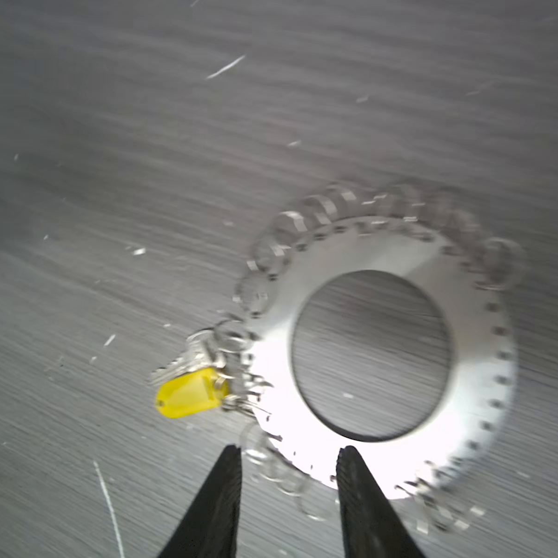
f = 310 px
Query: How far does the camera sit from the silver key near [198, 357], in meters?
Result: About 0.189 m
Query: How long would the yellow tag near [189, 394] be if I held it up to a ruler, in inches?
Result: About 1.8 in
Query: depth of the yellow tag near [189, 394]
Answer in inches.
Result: About 7.4 in
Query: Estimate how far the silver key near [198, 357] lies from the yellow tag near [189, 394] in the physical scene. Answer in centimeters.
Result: About 2.1 cm
